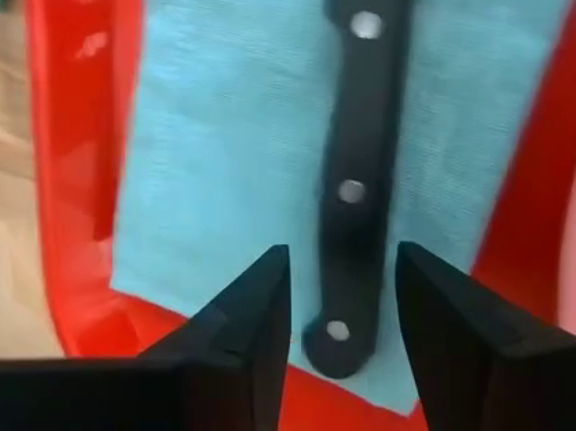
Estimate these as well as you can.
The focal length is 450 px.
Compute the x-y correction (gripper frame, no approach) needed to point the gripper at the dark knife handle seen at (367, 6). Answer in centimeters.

right: 0.7 centimeters, up: 5.9 centimeters

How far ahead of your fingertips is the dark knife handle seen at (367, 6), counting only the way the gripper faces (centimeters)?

2.1 centimeters

